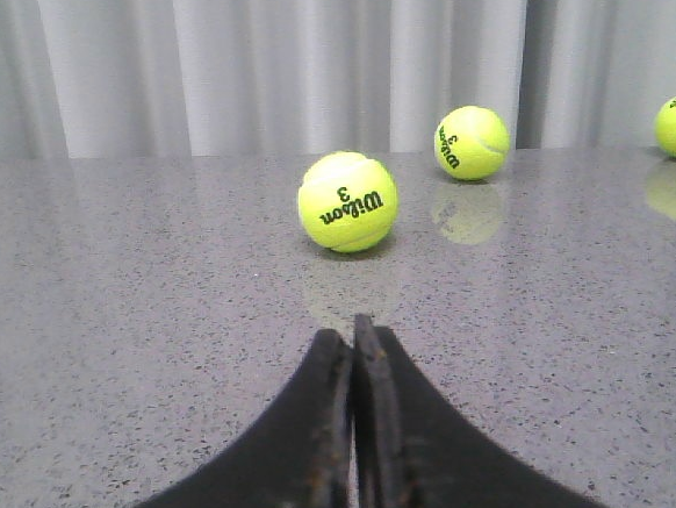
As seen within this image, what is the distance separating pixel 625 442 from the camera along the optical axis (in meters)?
0.219

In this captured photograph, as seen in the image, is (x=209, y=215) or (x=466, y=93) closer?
(x=209, y=215)

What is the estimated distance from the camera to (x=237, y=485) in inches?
2.57

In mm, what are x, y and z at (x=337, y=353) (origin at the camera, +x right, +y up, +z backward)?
(0, -19, -109)

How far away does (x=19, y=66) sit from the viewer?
2.114ft

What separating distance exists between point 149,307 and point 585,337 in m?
0.239

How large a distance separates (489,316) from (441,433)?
0.784ft

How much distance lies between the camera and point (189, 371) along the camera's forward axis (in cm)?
27.6

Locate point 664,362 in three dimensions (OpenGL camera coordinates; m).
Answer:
(0.151, -0.050, -0.264)

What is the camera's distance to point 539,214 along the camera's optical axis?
449mm

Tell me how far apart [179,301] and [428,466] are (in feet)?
0.958

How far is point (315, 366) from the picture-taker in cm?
10.3

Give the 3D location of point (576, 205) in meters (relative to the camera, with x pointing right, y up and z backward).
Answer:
(0.196, 0.040, -0.464)

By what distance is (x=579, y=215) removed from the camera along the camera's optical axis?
0.442 meters

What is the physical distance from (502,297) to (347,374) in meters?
0.238

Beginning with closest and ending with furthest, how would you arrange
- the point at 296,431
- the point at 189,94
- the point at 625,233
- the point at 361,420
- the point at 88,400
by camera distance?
the point at 296,431, the point at 361,420, the point at 88,400, the point at 625,233, the point at 189,94

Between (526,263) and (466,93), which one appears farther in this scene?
(466,93)

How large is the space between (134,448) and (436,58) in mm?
522

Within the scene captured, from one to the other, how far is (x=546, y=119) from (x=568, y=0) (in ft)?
0.414

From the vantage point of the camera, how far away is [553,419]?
0.762ft

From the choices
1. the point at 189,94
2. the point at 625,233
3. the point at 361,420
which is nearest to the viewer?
the point at 361,420

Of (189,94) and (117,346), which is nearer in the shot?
(117,346)

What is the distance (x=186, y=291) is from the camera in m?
0.354
